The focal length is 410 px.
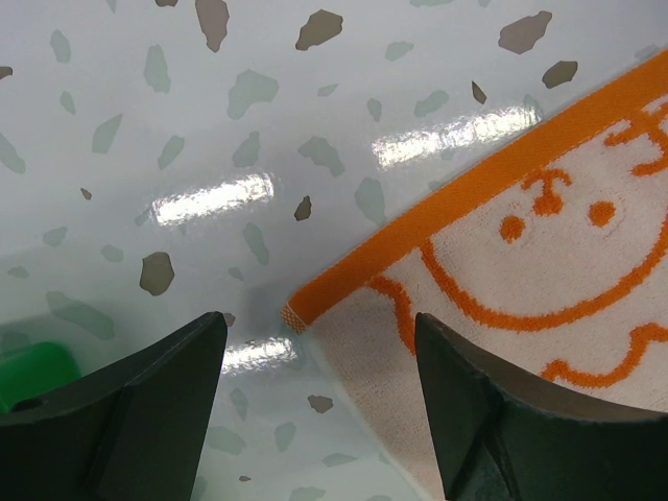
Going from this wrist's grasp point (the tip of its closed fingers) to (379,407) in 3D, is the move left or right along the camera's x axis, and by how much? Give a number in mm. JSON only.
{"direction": "right", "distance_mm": 25}

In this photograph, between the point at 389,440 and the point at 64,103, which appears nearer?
the point at 64,103

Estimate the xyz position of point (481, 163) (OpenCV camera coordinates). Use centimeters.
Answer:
(5.5, -3.5, 15.9)

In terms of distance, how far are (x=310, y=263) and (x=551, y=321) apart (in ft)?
0.342

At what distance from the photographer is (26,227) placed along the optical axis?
16.5cm

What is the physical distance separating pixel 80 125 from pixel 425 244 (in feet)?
0.473

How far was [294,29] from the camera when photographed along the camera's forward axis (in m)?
0.151

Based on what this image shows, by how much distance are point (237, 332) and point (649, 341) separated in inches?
6.92

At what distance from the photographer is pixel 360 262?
16.7cm

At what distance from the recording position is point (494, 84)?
0.154m

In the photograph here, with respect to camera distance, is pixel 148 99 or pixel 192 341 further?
pixel 148 99

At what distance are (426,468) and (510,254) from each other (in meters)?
0.104

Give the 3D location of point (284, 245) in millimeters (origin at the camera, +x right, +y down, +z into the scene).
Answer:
(-23, -3, 166)

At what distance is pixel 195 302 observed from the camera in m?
0.171

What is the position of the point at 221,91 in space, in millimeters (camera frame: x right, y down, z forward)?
(-46, -62, 155)

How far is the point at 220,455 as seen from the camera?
0.602 feet

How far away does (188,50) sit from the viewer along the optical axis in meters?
0.153

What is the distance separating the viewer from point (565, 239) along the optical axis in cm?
16.4

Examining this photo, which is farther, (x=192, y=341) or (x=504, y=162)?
(x=504, y=162)

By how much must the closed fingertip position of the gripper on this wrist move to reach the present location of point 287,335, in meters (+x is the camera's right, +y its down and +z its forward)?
(-0.014, 0.010, 0.025)

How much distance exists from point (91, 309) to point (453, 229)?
15.5cm

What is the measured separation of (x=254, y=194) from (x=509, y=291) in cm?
11.2

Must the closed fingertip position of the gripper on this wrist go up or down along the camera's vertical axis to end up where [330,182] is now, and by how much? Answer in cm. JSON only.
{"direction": "up", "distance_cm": 5.3}

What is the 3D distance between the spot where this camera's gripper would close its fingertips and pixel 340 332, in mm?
27

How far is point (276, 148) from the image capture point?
0.159 meters
